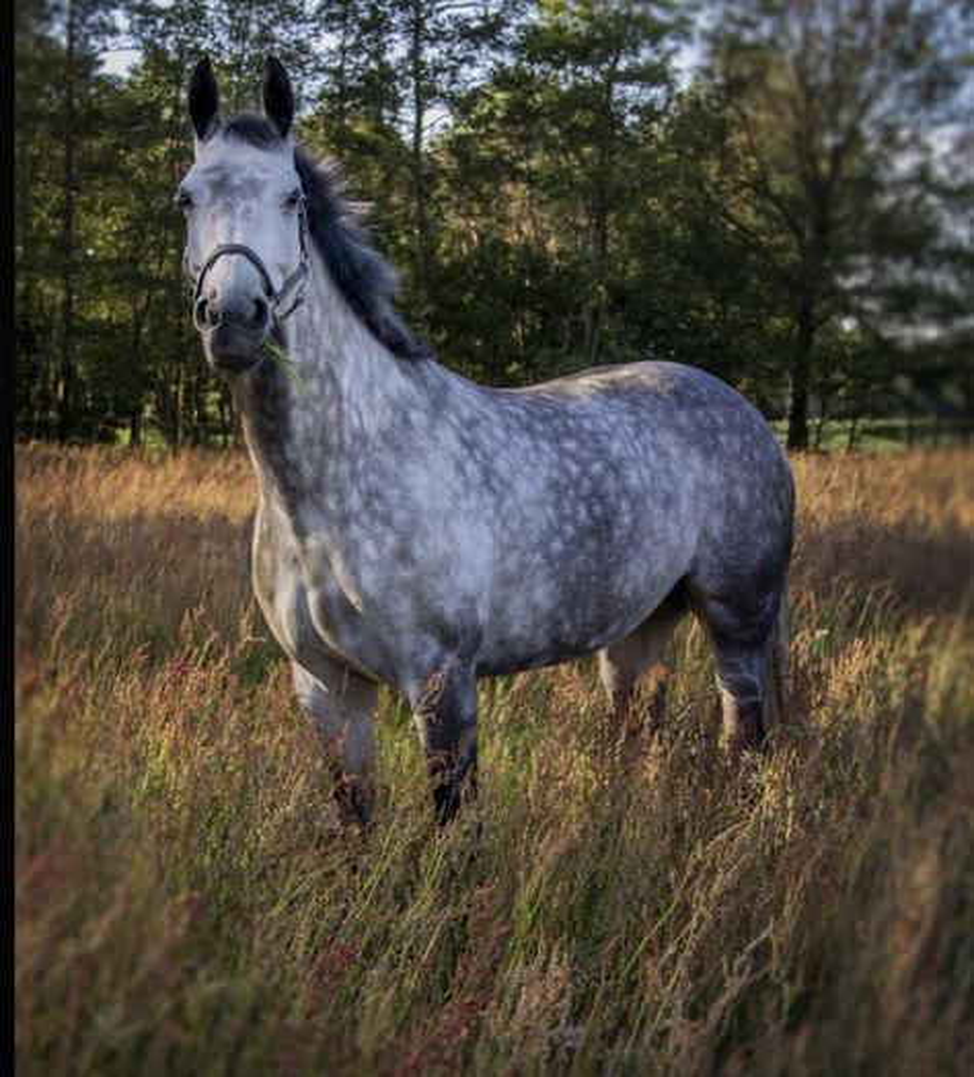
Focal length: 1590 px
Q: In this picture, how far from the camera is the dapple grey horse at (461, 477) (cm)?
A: 448.9
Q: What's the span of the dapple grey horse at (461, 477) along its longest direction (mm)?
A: 2220
